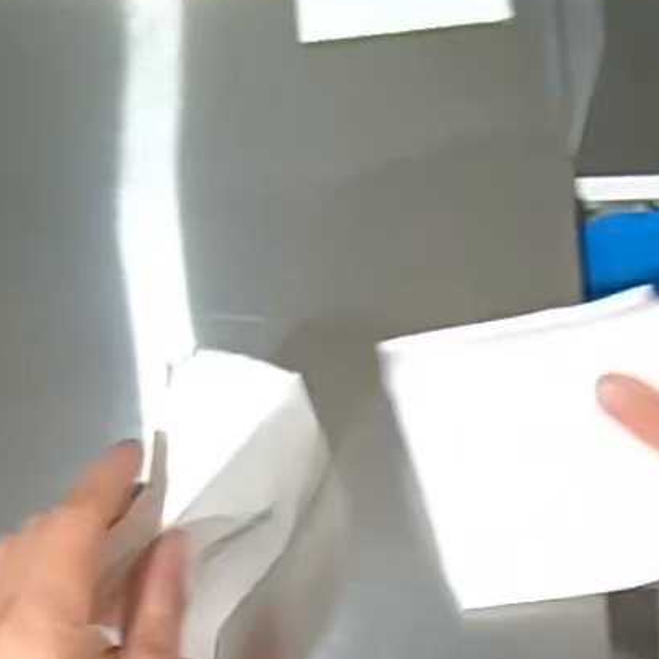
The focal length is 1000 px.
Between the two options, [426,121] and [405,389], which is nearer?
[405,389]

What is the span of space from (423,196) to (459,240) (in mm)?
33

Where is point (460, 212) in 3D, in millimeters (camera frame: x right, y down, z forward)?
(73, -62, 551)

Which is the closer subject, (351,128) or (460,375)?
(460,375)

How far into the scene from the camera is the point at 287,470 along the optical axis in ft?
1.40

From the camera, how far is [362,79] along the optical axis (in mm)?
576

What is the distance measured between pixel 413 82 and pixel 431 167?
4.8cm

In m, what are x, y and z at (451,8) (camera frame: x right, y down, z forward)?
(0.069, -0.174, 0.570)

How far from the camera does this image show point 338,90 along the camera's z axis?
0.58m

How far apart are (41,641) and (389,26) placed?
39.8 centimetres

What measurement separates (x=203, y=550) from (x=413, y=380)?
0.356 ft

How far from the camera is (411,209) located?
562mm

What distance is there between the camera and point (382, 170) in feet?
1.87

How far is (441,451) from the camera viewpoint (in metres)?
0.41

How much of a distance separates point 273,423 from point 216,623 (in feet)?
0.39

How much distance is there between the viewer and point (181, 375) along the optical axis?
37.9cm

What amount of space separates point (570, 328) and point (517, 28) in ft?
0.74

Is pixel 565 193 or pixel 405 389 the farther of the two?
pixel 565 193

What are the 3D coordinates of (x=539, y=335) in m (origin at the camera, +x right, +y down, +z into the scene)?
(0.086, 0.003, 0.404)

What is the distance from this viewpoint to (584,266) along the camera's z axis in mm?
516

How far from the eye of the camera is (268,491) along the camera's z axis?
1.354 feet
